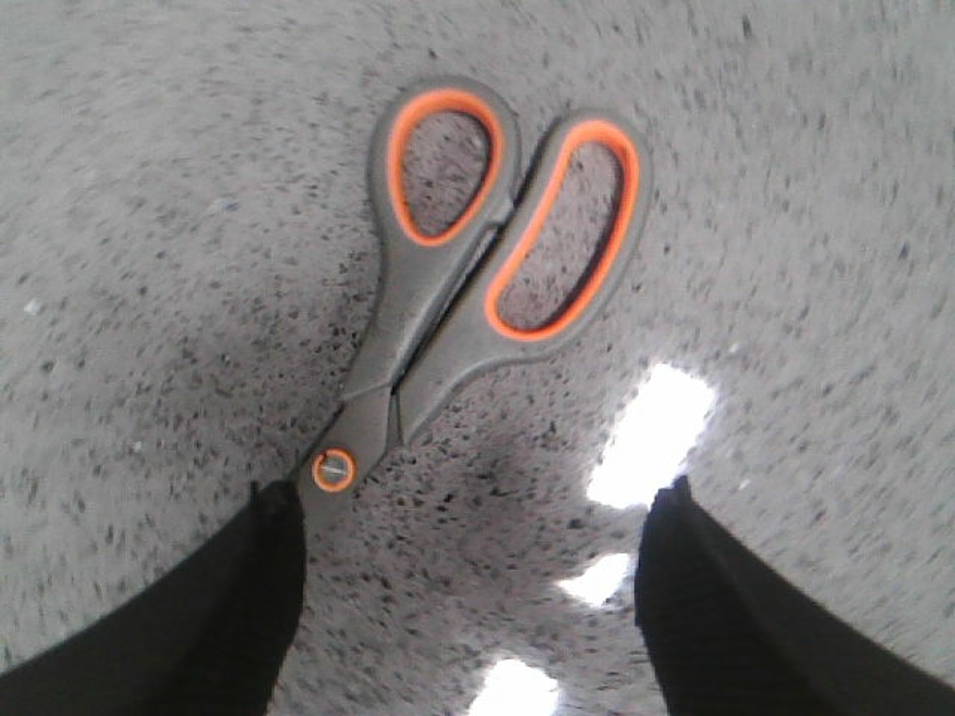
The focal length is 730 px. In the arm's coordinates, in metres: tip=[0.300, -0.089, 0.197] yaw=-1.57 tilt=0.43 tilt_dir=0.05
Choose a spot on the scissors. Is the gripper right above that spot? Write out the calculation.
Scissors: pixel (439, 328)
Where the gripper would land: (474, 473)
Error right in the picture ≈ -0.011 m
Error up in the picture ≈ 0.039 m
Picture right, in the arm's axes = (cos(yaw), sin(yaw)) = (cos(-1.57), sin(-1.57)) = (0.001, -1.000)
Picture up, in the arm's axes = (-sin(yaw), cos(yaw)) = (1.000, 0.001)
Move = error right · picture right + error up · picture up = -0.011 · (0.001, -1.000) + 0.039 · (1.000, 0.001) = (0.039, 0.011) m
Goal = tip + move = (0.300, -0.089) + (0.039, 0.011) = (0.339, -0.078) m
Length of the move = √(0.039² + 0.011²) = 0.041 m
Lined up (within 0.02 m)? 0.041 ≥ 0.02, so no
